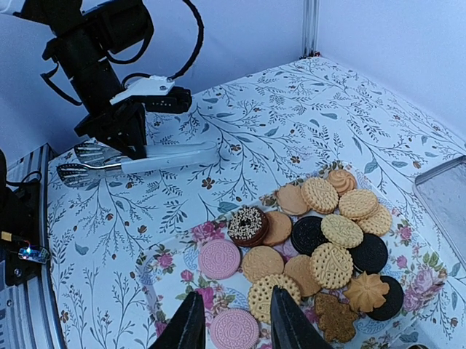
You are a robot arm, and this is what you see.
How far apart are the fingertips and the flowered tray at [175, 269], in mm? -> 173 millimetres
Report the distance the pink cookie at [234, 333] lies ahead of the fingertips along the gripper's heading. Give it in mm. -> 51 millimetres
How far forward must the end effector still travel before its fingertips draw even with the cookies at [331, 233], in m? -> 0.116 metres
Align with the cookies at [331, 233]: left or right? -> Right
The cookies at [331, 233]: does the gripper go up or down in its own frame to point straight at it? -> Down
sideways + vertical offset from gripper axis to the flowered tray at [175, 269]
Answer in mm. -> 63 millimetres to the left, 110 millimetres down
